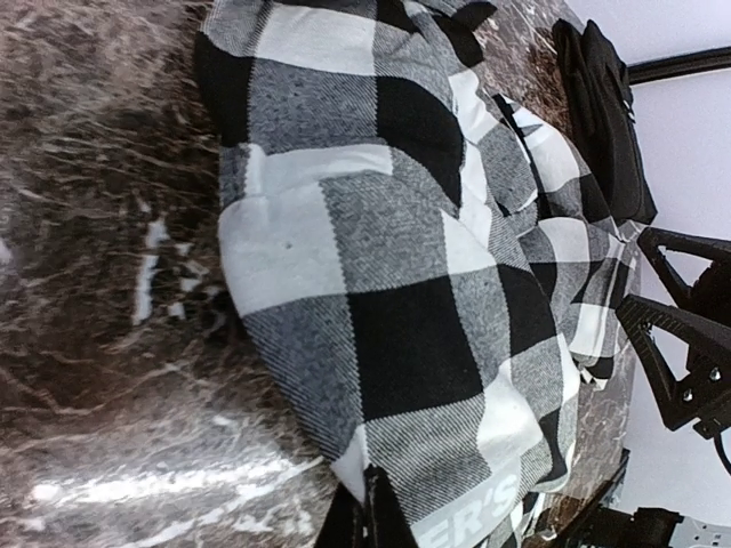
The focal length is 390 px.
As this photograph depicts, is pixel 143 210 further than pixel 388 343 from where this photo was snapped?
Yes

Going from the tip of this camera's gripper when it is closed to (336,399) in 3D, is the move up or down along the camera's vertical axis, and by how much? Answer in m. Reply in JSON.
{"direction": "up", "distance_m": 0.026}

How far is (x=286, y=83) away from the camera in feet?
0.336

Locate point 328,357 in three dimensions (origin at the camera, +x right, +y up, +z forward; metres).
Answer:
(-0.006, -0.019, 0.089)

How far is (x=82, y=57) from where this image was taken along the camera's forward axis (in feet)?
0.351

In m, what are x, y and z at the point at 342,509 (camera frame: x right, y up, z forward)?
(-0.003, -0.048, 0.071)

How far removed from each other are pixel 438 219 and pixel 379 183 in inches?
0.84

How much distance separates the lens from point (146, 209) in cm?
12.8

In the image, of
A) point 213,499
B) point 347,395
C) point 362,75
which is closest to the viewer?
point 347,395

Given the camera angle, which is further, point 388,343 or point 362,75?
point 362,75

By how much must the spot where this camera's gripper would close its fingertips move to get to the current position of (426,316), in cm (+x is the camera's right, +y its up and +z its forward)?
(1.6, 4.3, 0.7)

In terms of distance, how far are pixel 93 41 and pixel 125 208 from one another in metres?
0.070

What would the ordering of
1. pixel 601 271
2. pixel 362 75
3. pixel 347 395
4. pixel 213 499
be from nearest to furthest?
pixel 347 395, pixel 362 75, pixel 213 499, pixel 601 271

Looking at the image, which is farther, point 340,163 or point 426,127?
point 426,127

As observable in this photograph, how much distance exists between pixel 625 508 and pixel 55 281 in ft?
2.958

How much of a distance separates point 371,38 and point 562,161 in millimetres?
179

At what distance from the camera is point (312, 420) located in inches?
3.49

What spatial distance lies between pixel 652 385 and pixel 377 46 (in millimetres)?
209

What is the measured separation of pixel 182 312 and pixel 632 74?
835 millimetres

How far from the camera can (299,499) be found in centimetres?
16.5

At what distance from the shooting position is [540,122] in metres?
0.229

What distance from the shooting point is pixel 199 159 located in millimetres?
139

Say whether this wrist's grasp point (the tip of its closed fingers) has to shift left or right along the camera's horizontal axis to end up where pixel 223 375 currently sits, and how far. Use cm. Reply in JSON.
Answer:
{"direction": "left", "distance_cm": 5.5}

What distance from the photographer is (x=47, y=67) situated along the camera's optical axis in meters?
0.099

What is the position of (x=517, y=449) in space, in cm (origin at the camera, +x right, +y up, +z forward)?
(5.1, -5.5, 10.8)

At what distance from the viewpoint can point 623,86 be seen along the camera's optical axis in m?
0.397

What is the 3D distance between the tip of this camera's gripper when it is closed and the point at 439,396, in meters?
0.030
